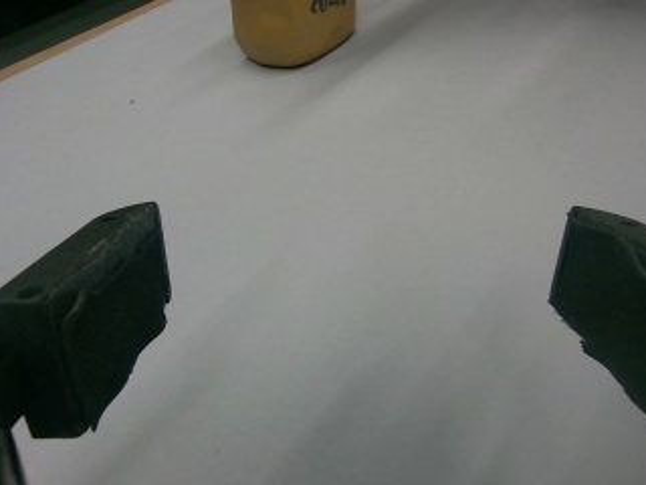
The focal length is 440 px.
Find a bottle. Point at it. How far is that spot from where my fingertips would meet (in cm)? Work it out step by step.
Where the fingertips would meet: pixel (368, 250), depth ≈ 11.2 cm
Bottle: pixel (289, 31), depth ≈ 26.2 cm
Forward = object depth − fingertip depth = 26.2 − 11.2 = 15.0 cm
Right of the fingertips ≈ -3.4 cm
Down from the fingertips ≈ -12.9 cm
Distance = √(forward² + right² + down²) = √(15.0² + (-3.4)² + (-12.9)²) = 20.1 cm
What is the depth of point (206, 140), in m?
0.240
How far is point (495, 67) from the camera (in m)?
0.248
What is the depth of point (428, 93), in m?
0.239
